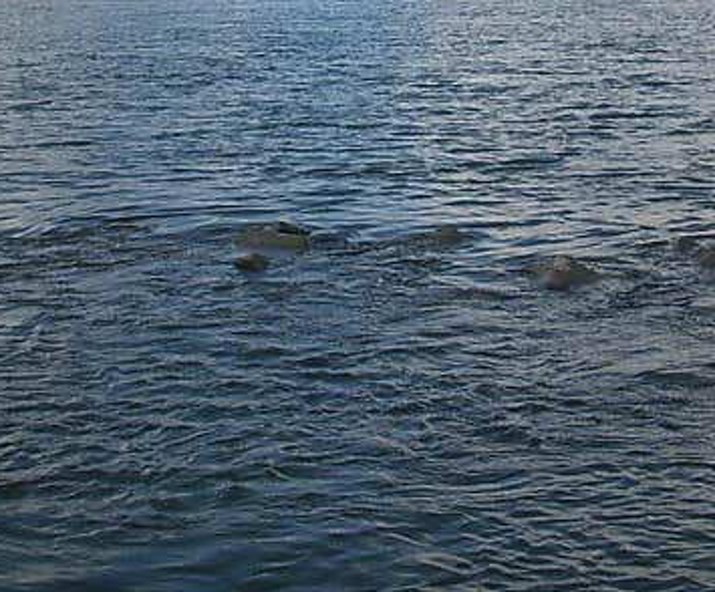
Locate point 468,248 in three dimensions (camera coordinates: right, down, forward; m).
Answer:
(1.82, -0.78, 24.00)

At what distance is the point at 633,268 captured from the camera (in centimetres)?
2204

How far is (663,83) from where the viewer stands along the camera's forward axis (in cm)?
5136

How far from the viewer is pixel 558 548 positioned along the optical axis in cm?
1242

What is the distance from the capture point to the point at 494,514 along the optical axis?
1315 centimetres

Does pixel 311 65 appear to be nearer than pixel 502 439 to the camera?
No

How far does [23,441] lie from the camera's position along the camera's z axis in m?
15.3

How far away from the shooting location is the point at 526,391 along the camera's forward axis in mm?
16433

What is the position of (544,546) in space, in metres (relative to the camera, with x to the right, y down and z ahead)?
(1.57, 2.08, 12.46)

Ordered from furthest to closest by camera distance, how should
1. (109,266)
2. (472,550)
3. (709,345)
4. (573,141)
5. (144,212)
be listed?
(573,141) → (144,212) → (109,266) → (709,345) → (472,550)

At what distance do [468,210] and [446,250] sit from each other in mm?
3707

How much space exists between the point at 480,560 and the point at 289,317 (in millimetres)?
8091

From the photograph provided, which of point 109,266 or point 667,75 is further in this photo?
point 667,75

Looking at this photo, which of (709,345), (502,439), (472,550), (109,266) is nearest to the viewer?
(472,550)

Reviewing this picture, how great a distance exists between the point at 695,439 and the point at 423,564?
151 inches

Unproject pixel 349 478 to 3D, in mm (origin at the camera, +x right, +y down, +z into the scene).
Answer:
(-64, 1698, 14109)

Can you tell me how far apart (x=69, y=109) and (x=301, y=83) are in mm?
11064

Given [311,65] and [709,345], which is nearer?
[709,345]

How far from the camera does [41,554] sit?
41.5ft

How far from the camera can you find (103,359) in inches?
715

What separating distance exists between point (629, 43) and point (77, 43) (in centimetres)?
2844

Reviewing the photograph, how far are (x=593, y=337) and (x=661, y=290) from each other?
261 cm

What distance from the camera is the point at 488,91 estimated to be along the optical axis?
49.8m
